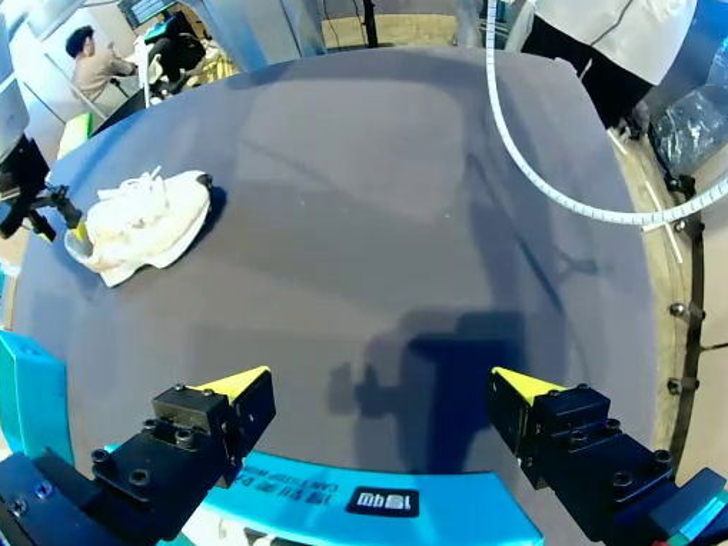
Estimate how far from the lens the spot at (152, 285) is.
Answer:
0.376 m
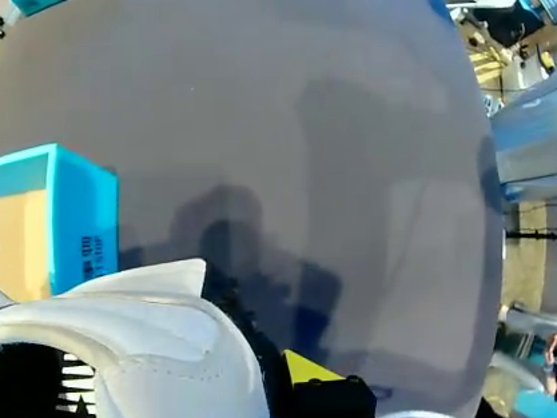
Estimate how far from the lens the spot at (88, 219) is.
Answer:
0.240 m
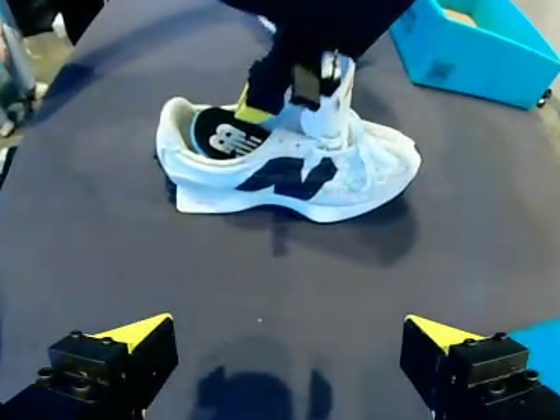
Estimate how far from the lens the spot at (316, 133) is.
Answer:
0.268 m
